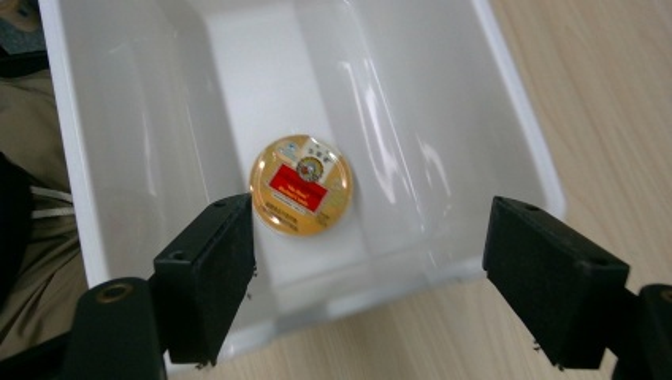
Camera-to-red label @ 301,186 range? The red label @ 301,186 has a depth from the camera of 9.5 inches.
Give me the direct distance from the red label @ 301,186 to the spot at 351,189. The red label @ 301,186 and the spot at 351,189 sit about 1.4 inches from each other.
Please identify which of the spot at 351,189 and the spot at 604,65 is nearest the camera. Comparing the spot at 351,189 and the spot at 604,65, the smaller distance from the camera belongs to the spot at 351,189.
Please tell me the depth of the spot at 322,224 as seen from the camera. In camera coordinates, the spot at 322,224 has a depth of 9.5 inches.
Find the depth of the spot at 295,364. In this image, the depth of the spot at 295,364 is roughly 9.5 inches.
